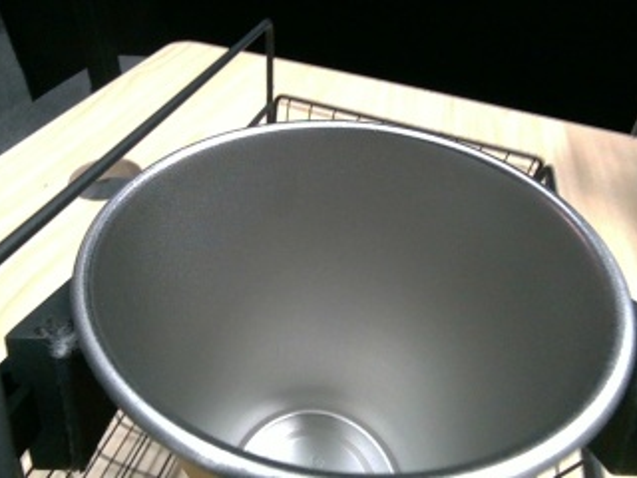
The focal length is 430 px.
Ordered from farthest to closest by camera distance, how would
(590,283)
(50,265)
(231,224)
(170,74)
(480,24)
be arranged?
1. (480,24)
2. (170,74)
3. (50,265)
4. (231,224)
5. (590,283)

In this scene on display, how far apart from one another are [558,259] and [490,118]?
37.8 cm

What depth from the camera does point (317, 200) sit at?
0.327 ft

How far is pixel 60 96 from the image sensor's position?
5.122ft

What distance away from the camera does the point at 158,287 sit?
0.270ft

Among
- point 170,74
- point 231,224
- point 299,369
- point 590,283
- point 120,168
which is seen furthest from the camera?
point 170,74

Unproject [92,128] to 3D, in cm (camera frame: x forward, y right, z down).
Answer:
(33.5, -18.3, -8.9)

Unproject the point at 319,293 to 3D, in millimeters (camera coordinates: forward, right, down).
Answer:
(111, 0, 14)

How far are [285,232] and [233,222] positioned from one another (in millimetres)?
13

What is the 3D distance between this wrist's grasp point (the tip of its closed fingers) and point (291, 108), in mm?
302

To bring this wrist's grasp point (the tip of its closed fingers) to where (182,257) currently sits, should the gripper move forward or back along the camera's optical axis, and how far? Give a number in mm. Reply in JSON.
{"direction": "back", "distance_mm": 26}

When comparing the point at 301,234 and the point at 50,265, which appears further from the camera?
the point at 50,265

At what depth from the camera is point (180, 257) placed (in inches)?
3.43

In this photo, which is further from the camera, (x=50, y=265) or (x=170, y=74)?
(x=170, y=74)

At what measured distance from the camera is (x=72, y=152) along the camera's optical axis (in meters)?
0.31

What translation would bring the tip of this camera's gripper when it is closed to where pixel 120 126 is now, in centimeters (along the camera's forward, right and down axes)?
(22.6, -16.3, -9.9)

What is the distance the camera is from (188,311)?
9.2cm

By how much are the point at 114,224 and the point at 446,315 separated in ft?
0.24

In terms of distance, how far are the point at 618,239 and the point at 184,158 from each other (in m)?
0.32

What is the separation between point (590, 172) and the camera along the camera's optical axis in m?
0.37

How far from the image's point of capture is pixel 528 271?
3.25 inches

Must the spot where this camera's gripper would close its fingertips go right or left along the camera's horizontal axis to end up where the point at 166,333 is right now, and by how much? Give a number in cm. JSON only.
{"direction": "left", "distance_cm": 3.2}

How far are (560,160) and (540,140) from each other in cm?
3.0

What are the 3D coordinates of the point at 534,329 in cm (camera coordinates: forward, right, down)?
(8.1, 3.9, 1.6)

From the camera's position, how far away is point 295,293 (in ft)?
0.36

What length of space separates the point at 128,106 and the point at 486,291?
14.15 inches

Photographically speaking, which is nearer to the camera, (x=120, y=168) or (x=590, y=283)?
(x=590, y=283)
